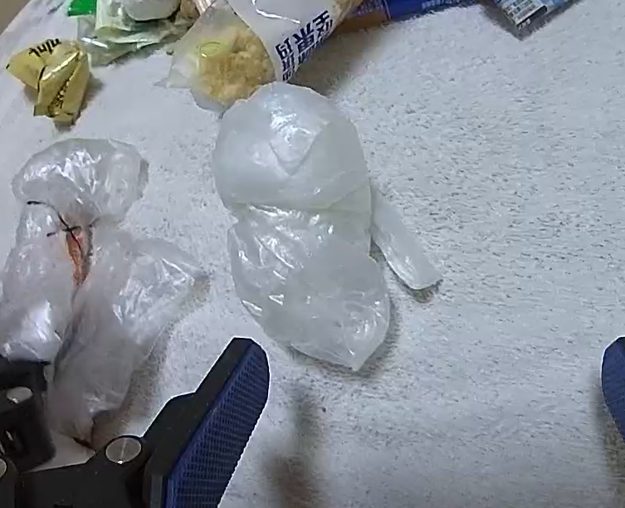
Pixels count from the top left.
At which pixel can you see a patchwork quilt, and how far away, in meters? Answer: I don't see a patchwork quilt.
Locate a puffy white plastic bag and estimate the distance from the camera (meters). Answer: (298,235), 0.134 m
